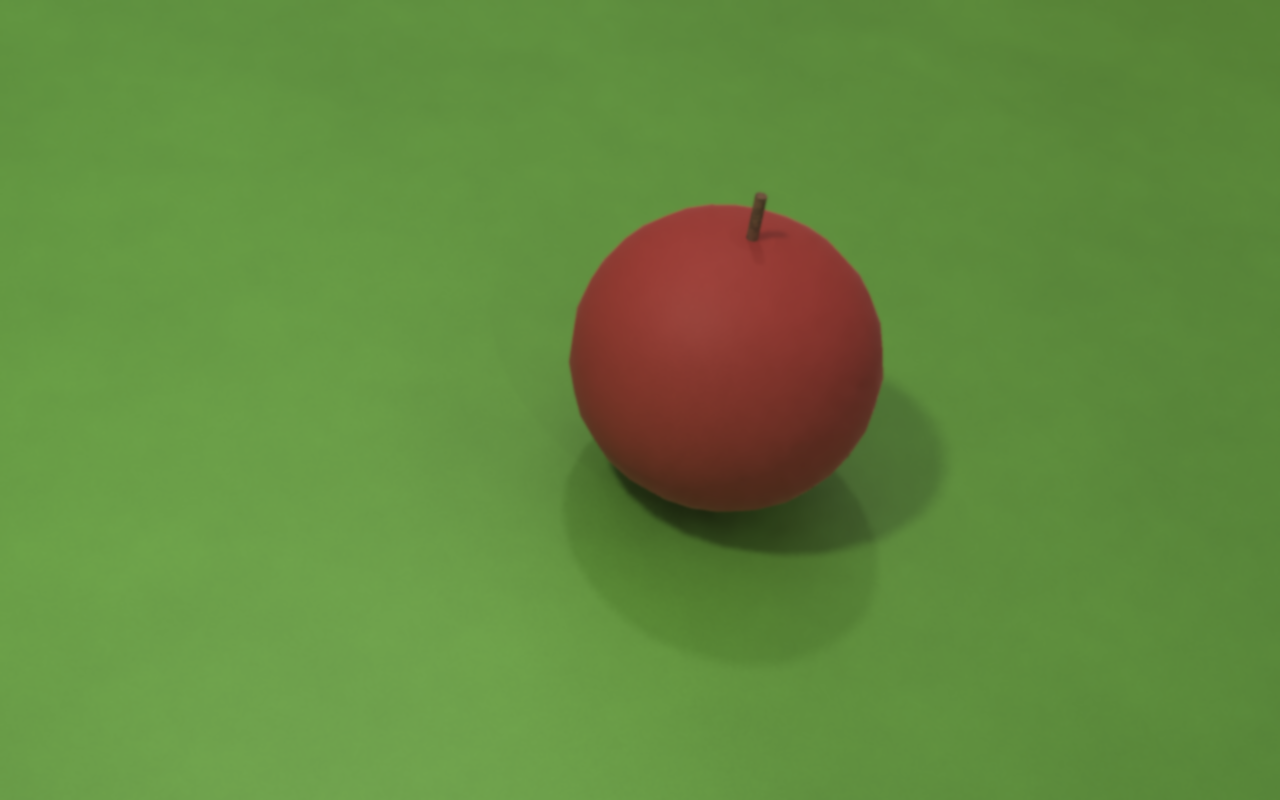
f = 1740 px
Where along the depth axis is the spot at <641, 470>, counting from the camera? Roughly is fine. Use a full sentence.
Looking through the camera, the spot at <641, 470> is about 35 centimetres away.

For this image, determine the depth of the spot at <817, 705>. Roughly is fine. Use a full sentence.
Measured from the camera, the spot at <817, 705> is 34 centimetres away.

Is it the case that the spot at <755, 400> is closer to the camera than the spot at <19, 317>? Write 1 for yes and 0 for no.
1

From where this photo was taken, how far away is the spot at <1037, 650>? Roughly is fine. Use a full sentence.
In this image, the depth of the spot at <1037, 650> is roughly 36 centimetres.

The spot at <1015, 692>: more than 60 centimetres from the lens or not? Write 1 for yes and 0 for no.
0

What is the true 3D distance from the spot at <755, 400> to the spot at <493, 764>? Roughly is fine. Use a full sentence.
Measured in 3D, the distance from the spot at <755, 400> to the spot at <493, 764> is 8 centimetres.

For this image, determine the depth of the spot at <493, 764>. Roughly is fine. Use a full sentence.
The range from the camera to the spot at <493, 764> is 31 centimetres.

